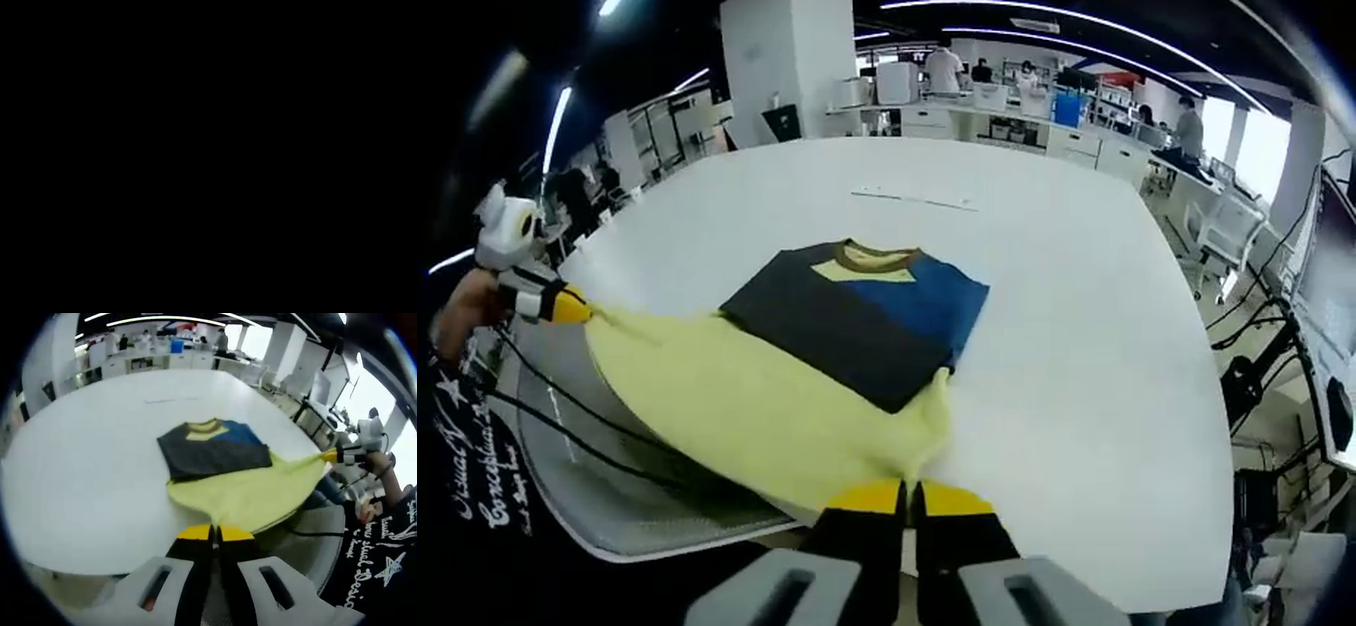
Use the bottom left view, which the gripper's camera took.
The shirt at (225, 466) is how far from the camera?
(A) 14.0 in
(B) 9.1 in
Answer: A
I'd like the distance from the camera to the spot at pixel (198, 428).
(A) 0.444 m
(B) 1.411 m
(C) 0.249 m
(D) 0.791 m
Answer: A
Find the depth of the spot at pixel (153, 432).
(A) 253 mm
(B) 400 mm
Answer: B
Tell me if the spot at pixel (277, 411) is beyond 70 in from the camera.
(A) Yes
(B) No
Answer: B
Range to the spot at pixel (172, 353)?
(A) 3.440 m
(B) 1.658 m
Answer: B
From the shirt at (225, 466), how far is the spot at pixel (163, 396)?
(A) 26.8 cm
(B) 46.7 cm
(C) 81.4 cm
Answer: B
